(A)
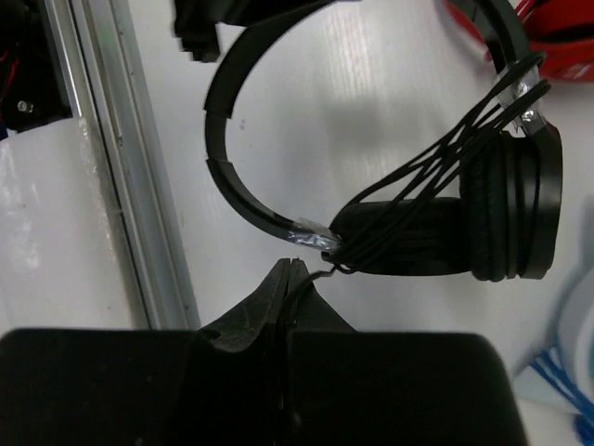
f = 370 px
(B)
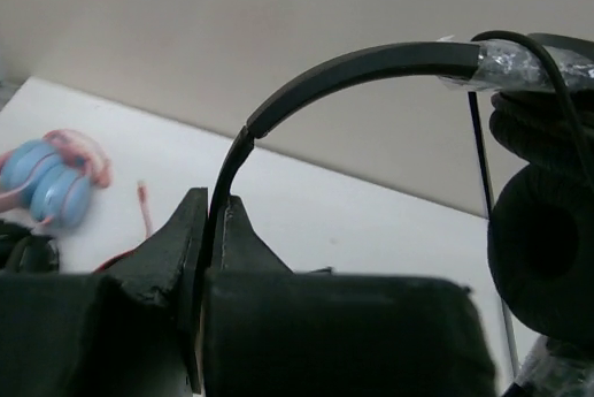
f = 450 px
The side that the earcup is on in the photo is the left.
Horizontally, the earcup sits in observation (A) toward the right.
